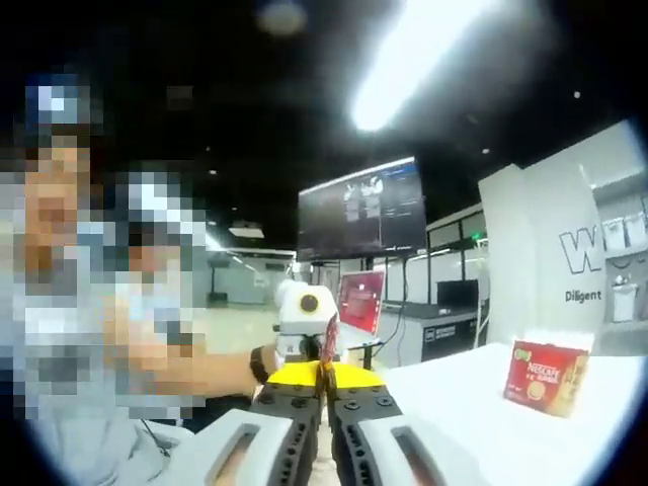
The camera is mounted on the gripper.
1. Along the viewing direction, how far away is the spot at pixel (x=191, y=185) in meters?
2.83m
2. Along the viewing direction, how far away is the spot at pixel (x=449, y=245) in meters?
3.65m
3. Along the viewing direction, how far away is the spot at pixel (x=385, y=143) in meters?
2.00m
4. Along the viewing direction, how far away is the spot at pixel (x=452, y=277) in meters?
3.52m
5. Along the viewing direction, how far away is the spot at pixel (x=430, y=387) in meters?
0.52m
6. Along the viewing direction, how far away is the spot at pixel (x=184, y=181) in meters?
2.69m
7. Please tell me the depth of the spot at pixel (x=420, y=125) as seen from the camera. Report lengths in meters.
1.63m
